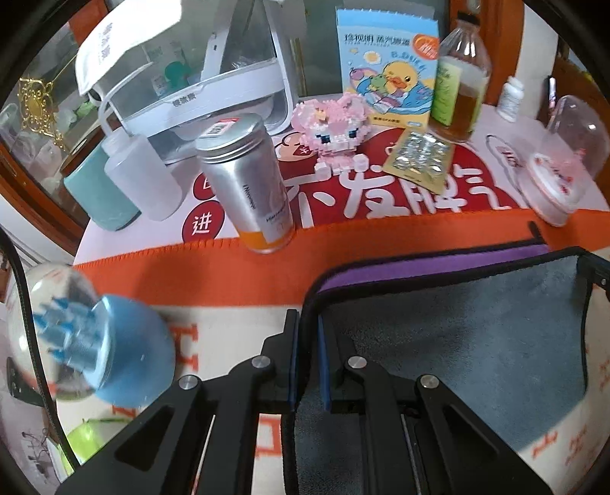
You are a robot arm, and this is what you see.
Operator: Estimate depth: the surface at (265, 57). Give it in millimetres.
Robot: I'd say 194 millimetres.
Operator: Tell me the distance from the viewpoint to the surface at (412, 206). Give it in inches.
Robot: 8 inches.
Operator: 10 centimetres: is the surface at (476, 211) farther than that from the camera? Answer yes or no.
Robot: yes
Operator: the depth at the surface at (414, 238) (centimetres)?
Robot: I'd say 20 centimetres.
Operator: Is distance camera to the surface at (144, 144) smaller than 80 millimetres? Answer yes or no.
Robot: no
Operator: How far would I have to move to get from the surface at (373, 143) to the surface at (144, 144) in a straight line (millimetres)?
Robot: About 273 millimetres, straight-line.
